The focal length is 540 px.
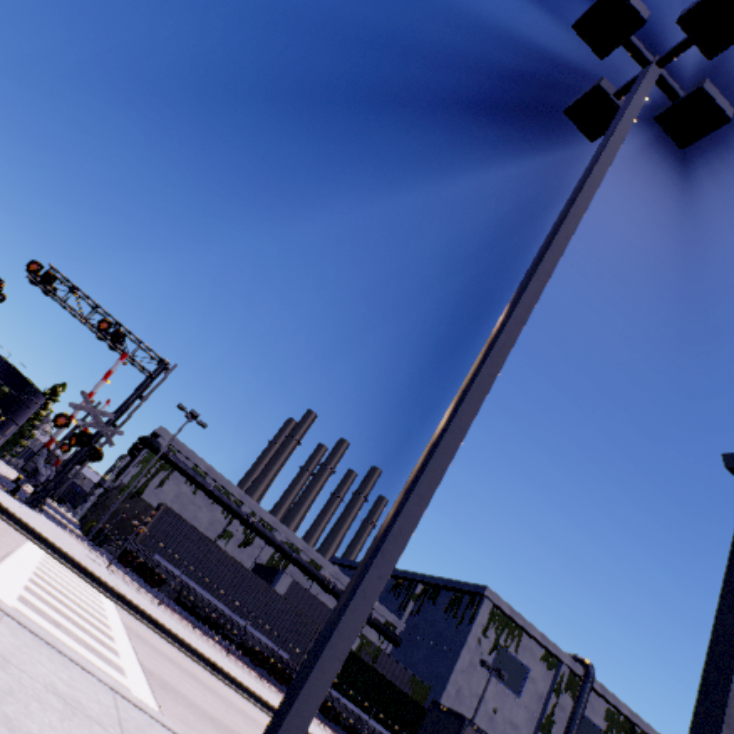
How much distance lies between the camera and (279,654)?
31.3 m

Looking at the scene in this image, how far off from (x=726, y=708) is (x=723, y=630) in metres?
0.68

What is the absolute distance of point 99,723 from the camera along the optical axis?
3.83 metres

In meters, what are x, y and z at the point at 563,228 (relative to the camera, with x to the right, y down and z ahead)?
(2.05, -1.47, 5.91)

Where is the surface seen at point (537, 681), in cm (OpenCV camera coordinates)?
(1455, 2762, 4952)

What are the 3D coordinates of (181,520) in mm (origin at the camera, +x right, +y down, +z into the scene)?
(-10985, 8990, 30609)

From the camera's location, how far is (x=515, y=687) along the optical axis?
48417 millimetres

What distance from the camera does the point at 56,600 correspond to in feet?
28.7

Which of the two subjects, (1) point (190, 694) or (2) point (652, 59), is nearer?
(2) point (652, 59)

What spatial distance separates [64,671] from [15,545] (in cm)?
878

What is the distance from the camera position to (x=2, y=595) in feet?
21.2

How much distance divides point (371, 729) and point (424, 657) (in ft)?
57.0

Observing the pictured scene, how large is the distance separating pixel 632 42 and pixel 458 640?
48.3 metres

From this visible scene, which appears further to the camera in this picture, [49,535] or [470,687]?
[470,687]

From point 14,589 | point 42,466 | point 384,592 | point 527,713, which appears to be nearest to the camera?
point 14,589

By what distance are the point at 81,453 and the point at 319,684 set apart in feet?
78.0

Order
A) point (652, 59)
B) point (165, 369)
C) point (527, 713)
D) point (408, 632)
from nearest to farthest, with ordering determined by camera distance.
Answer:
point (652, 59), point (165, 369), point (527, 713), point (408, 632)

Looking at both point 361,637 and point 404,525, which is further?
point 361,637

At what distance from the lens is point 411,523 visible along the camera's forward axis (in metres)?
4.17

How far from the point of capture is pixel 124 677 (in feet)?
23.7

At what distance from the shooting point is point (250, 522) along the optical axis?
48.4 m

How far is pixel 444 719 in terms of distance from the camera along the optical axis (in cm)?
2425

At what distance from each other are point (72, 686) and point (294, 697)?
2053 millimetres
